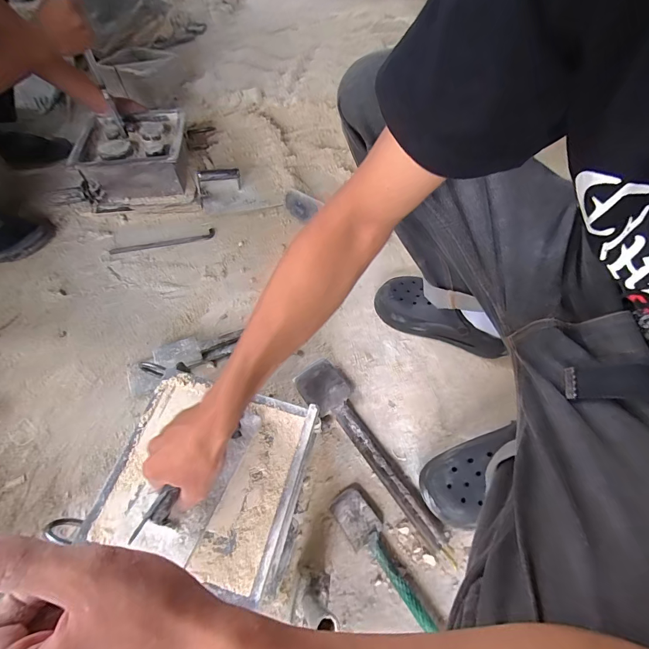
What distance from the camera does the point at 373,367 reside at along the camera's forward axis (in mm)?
667

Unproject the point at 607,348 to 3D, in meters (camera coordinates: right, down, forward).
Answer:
(0.277, 0.024, 0.344)

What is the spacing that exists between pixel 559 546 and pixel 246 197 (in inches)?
34.51

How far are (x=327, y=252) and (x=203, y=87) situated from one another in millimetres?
1167

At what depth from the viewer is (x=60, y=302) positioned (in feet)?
2.362

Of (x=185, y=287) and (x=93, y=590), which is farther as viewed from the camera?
(x=185, y=287)

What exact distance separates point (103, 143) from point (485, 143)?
2.945ft

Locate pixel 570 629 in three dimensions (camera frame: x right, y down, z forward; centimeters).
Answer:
(12.8, 15.9, 18.3)

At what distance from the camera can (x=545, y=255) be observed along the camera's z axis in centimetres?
40.3

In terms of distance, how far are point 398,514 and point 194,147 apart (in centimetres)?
102.8

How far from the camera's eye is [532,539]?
0.256m

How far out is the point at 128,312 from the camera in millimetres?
720

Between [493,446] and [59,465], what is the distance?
26.42 inches

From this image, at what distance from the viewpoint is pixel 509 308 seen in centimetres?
41.4

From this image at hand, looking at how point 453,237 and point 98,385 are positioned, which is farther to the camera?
point 98,385

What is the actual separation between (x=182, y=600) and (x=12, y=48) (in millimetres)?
940

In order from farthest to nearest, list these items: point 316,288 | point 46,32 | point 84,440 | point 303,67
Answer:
point 303,67 > point 46,32 > point 84,440 > point 316,288

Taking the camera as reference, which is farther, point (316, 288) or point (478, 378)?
point (478, 378)

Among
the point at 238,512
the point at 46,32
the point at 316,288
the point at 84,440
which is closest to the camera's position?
the point at 316,288

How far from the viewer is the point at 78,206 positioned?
84.8 cm

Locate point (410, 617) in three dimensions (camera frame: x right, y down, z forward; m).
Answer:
(0.118, 0.398, 0.481)

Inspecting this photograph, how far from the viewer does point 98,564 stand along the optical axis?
16.1 centimetres

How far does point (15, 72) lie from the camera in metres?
0.661
